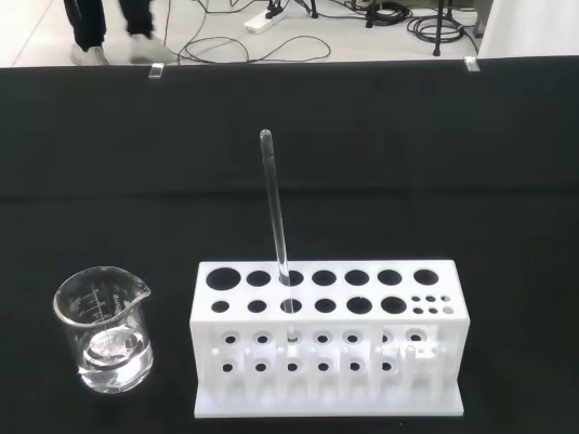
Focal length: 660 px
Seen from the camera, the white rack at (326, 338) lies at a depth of 22.0 inches.
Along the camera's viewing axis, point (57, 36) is 112.3 inches out.
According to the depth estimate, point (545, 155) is 33.7 inches from the camera.
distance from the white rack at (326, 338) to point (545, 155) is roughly 18.2 inches
